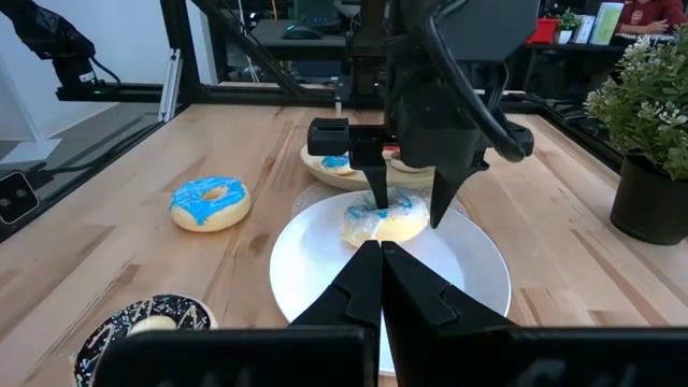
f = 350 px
1. Vector, fingertips to the dark sprinkled donut, camera axes x right, y down, z forward, centimetres.
-12.8, 5.9, 13.2
2. How is the potted plant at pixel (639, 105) positioned relative to the gripper's fingertips? Answer with x, y, z in centimetres, where the camera axes are x right, y down, z forward.
25.3, -10.0, 20.8
